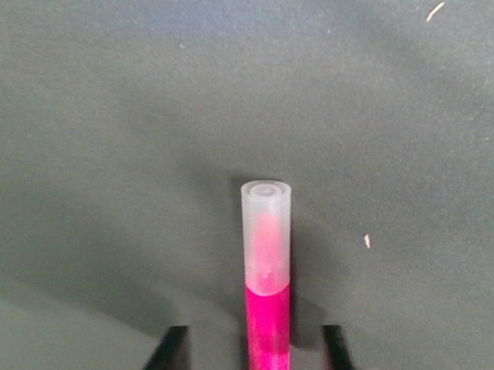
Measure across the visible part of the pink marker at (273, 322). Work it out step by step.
True size: about 1.5 cm
Endpoints: (247, 322), (288, 322)
Size in pixels = 288 - 247 = 41 px
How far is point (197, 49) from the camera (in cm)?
12.3
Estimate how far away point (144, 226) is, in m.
0.150
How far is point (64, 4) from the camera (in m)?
0.121
